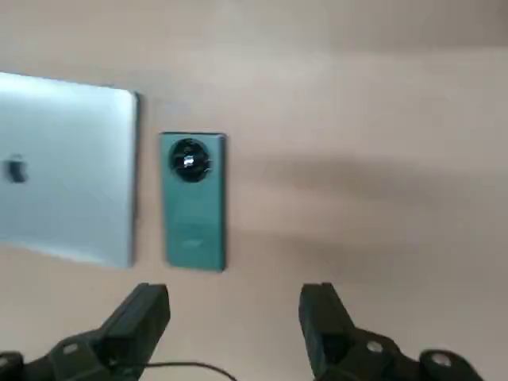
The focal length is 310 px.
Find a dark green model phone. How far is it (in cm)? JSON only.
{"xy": [193, 203], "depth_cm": 33.2}
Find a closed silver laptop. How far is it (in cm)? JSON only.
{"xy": [64, 198], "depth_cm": 36.1}
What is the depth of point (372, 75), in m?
0.281
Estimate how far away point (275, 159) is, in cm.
31.5
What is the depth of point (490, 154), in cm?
27.8
